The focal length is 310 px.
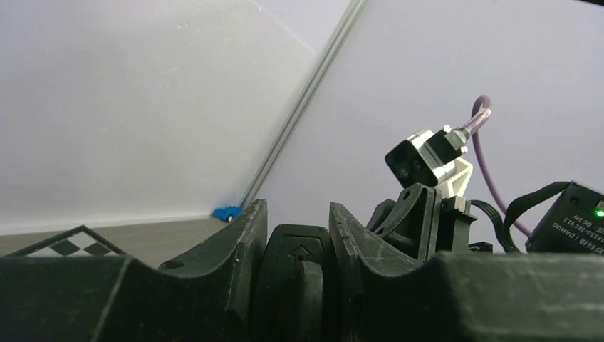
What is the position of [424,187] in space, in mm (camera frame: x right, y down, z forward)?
(75, 10, 188)

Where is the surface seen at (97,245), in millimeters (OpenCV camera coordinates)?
(-395, 143, 588)

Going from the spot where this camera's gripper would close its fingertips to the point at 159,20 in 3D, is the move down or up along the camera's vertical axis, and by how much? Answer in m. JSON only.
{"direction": "up", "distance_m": 0.294}

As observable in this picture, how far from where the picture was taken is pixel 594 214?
173mm

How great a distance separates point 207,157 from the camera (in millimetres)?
824

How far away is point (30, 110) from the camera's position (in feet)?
1.590

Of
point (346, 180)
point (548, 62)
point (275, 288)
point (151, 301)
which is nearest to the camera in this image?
point (151, 301)

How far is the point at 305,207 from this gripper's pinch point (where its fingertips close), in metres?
0.805

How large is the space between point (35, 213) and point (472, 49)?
100.8 centimetres

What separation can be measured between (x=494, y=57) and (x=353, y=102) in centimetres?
36.1

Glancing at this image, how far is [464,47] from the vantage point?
76.0cm

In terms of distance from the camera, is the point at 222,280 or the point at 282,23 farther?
the point at 282,23

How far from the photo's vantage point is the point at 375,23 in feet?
2.923

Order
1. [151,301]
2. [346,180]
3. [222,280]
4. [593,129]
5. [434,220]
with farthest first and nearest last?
1. [346,180]
2. [593,129]
3. [434,220]
4. [222,280]
5. [151,301]

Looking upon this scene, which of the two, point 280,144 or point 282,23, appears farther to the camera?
point 280,144

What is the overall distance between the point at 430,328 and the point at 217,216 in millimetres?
970

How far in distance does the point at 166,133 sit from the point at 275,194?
421 millimetres

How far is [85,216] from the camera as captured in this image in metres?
0.649

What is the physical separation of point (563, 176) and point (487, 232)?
189 millimetres

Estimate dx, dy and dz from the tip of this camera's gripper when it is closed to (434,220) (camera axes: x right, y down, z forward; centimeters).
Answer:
(8.0, 1.0, 2.9)

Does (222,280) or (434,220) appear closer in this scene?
(222,280)

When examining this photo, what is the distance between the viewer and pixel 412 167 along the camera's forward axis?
0.228 meters

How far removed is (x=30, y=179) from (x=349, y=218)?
64.7 centimetres

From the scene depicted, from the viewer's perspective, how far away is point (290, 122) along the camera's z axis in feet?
3.227

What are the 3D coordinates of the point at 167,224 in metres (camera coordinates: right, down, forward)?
(-0.350, 0.136, 0.795)

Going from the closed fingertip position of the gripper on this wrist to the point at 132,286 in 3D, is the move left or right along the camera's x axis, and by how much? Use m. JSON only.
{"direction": "left", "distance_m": 0.019}

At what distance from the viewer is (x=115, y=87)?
1.835ft
